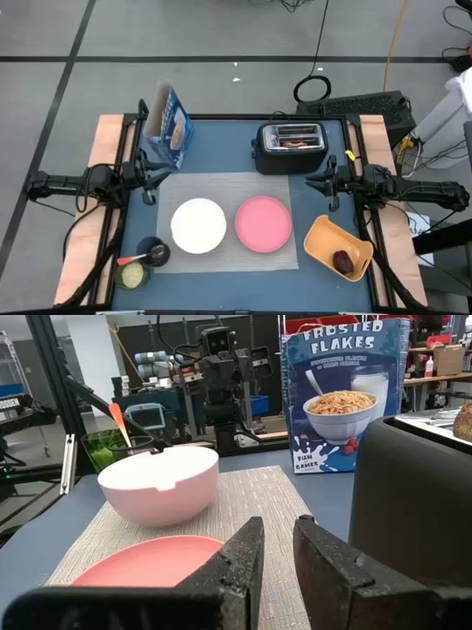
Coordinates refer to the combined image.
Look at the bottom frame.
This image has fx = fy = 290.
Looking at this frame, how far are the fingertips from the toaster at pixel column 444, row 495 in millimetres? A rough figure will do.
It measures 87 millimetres.
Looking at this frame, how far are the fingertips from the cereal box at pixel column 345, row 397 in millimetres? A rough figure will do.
It measures 423 millimetres.
